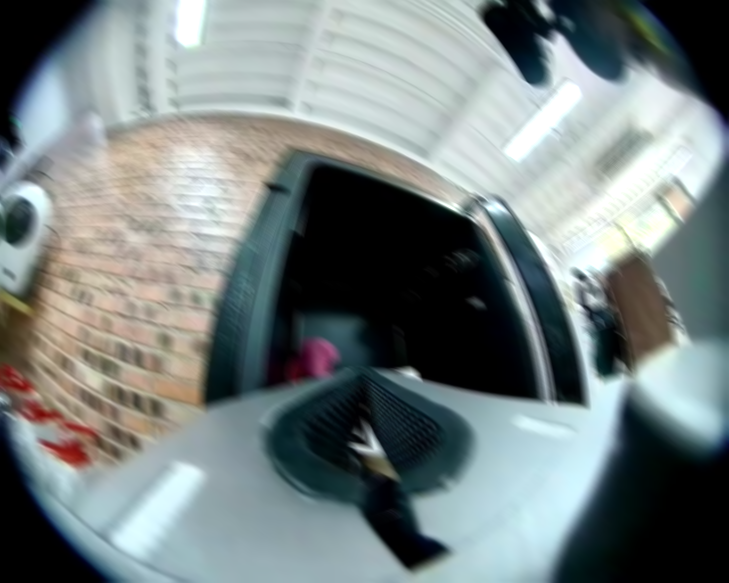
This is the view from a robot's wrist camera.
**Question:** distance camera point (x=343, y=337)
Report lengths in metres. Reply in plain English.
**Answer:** In camera coordinates, point (x=343, y=337) has a depth of 0.424 meters.

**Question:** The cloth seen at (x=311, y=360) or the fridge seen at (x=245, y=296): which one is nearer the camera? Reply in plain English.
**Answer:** Of the fridge seen at (x=245, y=296) and the cloth seen at (x=311, y=360), the one nearer the lens is the fridge.

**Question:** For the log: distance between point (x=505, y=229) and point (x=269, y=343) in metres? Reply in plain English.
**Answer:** The Euclidean distance from point (x=505, y=229) to point (x=269, y=343) measures 0.370 meters.

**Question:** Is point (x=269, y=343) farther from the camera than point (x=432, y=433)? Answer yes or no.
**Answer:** Yes

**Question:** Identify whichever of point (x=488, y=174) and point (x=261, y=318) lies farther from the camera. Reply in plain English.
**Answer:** From the camera's viewpoint, the farther of point (x=488, y=174) and point (x=261, y=318) is point (x=488, y=174).

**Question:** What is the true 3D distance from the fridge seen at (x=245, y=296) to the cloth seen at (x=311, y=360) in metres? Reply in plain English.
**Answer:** Taking depth into account, the fridge seen at (x=245, y=296) and the cloth seen at (x=311, y=360) are 0.205 meters apart.

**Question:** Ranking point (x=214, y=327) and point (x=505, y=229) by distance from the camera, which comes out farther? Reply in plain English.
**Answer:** Looking at point (x=214, y=327) and point (x=505, y=229), the one further back is point (x=505, y=229).

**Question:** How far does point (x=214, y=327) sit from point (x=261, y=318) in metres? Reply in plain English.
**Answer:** As the crow flies, point (x=261, y=318) to point (x=214, y=327) is 0.028 meters.

